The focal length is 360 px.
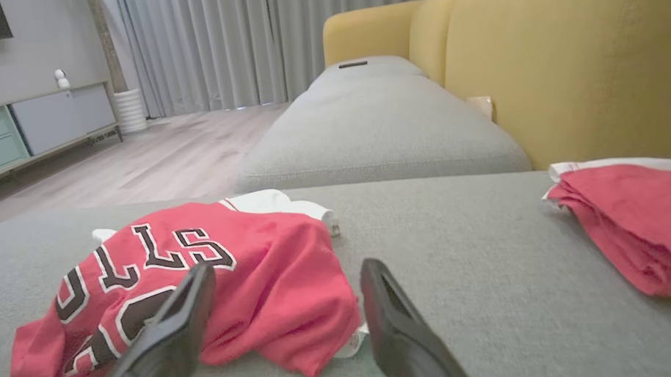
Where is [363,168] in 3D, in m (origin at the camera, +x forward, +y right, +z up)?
(0.681, 0.047, 0.035)

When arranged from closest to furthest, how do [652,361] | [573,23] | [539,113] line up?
[652,361], [573,23], [539,113]

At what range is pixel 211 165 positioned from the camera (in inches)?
78.86

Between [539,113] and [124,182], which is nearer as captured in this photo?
[539,113]

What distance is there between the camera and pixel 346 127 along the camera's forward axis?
0.81 m

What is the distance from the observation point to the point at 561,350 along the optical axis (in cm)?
20.8

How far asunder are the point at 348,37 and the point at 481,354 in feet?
9.58

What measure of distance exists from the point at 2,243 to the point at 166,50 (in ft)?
13.07

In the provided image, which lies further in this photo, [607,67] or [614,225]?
[607,67]

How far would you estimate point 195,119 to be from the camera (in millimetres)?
3562

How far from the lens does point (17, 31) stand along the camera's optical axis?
7.892ft

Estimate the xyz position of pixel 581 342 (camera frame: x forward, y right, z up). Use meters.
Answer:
(0.212, 0.140, -0.088)

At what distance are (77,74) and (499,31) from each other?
3357 millimetres

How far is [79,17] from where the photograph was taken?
10.030ft

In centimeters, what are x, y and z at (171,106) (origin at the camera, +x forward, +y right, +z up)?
(402.6, -185.2, 93.4)

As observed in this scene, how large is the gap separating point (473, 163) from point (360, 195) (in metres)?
0.32

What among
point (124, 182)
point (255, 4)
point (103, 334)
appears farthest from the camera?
point (255, 4)

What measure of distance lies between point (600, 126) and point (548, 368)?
507 mm

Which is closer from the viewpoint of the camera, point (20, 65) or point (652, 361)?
point (652, 361)

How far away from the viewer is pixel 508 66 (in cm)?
88.4

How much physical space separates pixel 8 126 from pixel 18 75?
2.390 ft

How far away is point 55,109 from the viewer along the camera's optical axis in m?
2.27

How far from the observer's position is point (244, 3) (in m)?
3.64
